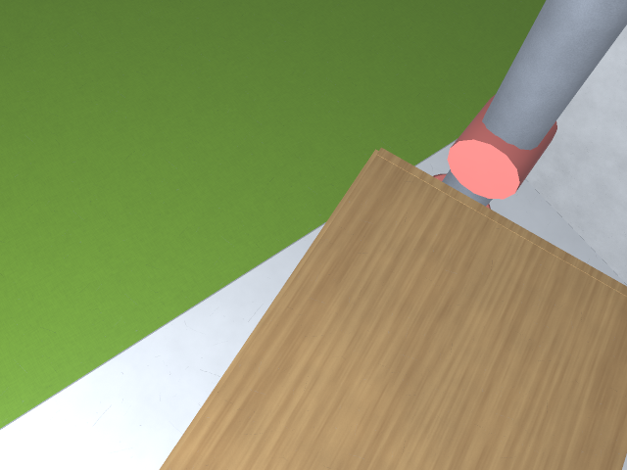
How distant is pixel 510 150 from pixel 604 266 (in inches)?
12.66

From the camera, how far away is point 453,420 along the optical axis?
407mm

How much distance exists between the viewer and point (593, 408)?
422mm

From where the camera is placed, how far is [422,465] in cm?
39.1

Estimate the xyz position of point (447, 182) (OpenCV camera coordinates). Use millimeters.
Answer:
(161, -63, 637)

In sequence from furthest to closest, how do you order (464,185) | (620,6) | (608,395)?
(464,185), (608,395), (620,6)

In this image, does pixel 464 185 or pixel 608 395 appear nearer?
pixel 608 395

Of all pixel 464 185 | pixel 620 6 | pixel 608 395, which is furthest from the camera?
pixel 464 185

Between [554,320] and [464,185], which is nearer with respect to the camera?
[554,320]

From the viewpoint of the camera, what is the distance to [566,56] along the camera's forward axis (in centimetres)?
41.2

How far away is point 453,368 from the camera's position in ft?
1.388

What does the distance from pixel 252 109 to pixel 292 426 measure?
1330 millimetres

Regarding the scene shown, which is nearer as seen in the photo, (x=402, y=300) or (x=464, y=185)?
(x=402, y=300)

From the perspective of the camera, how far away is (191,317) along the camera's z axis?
0.633 m

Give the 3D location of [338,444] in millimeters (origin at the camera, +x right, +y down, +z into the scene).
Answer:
(18, 154, 391)

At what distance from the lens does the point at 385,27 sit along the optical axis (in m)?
1.799

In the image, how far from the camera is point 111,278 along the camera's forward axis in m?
1.344

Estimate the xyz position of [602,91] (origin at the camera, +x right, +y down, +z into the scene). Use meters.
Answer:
(0.488, -0.242, 0.891)

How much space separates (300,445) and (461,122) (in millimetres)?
1459

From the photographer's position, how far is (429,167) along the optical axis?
2.485 feet

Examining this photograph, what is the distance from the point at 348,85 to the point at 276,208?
496mm

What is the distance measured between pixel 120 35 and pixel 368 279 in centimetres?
153.0

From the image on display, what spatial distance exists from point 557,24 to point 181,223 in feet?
3.828
